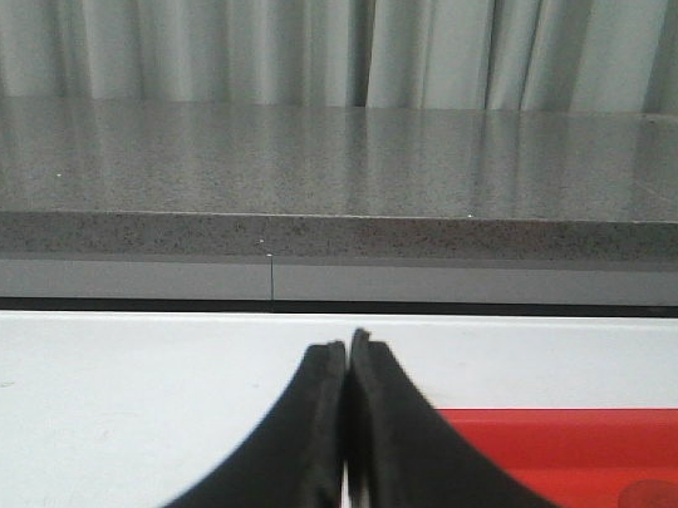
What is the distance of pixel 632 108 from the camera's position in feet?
3.735

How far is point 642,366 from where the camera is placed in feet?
1.650

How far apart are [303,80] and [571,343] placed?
0.776 m

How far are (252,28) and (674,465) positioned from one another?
93.7 centimetres

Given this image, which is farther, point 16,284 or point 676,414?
point 16,284

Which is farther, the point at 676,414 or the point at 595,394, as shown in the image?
the point at 595,394

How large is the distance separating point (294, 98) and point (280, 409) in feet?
3.631

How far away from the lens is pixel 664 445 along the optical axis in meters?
0.387

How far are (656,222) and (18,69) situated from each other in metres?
1.061

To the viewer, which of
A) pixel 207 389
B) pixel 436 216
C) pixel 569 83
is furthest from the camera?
pixel 569 83

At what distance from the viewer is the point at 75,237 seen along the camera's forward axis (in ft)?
1.776

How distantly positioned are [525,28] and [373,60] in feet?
0.887

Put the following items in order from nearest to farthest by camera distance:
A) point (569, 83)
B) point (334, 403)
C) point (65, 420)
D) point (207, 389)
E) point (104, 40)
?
point (334, 403), point (65, 420), point (207, 389), point (104, 40), point (569, 83)

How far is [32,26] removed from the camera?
1092mm

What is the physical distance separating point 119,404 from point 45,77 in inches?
35.18

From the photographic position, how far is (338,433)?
96mm

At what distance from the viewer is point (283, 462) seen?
0.077 meters

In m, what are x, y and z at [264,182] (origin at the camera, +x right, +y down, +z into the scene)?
(-0.077, -0.073, 0.631)

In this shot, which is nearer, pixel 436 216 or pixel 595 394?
pixel 595 394

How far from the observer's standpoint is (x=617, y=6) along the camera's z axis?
3.589 ft

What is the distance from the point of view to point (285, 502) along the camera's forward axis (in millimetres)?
68

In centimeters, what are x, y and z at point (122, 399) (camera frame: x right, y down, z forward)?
(-15.4, 10.4, 44.6)

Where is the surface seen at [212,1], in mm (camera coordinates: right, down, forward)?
(-220, -441, 1075)
